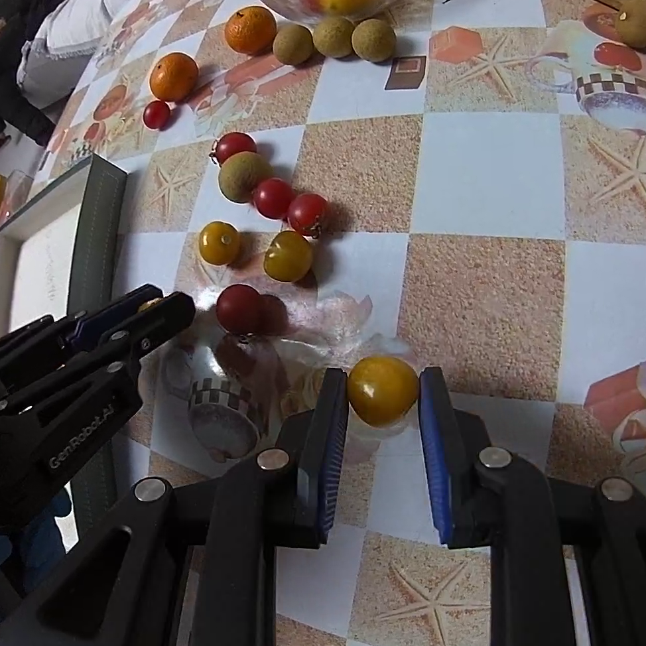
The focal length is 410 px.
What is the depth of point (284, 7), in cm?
20.3
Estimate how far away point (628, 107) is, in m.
0.156
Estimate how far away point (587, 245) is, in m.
0.148
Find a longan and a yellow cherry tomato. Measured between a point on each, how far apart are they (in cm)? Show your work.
Longan: at (640, 20), depth ~ 14.3 cm
Yellow cherry tomato: at (381, 390), depth ~ 10.8 cm
Offset across the image ~ 20.7 cm
Depth offset = 14.3 - 10.8 = 3.5 cm
Distance = sqrt(offset across the image**2 + depth offset**2) = sqrt(20.7**2 + 3.5**2) = 21.0 cm
